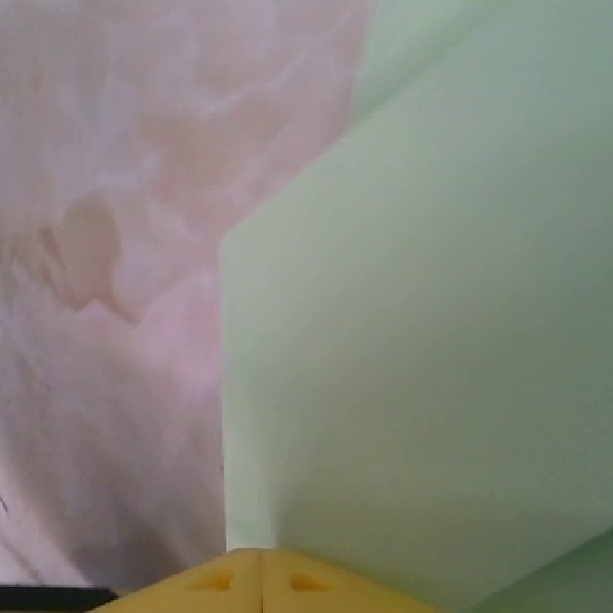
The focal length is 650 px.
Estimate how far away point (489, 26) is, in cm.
6.9
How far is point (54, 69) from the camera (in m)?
0.14
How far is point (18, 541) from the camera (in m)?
0.23
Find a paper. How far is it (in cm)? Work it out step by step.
Pixel: (507, 314)
Edge pixels: (503, 10), (503, 587)
Size in pixels = 587 − 10 = 577 px
Physical size ≈ 6.9 cm
Distance from the camera = focal length × physical size ÷ size in pixels = 650 × 6.9 ÷ 577 = 7.8 cm
